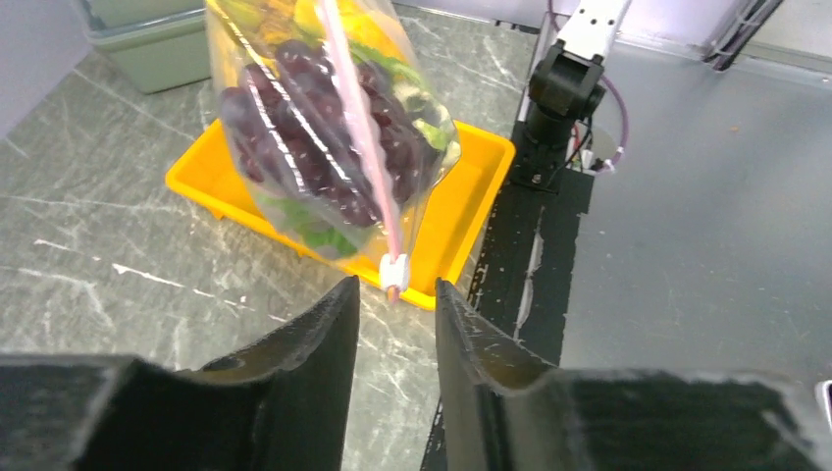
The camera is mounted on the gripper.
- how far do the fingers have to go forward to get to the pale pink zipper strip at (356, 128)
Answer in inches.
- 2.0 inches
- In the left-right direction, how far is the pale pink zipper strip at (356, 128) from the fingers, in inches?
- 0.6 inches to the left
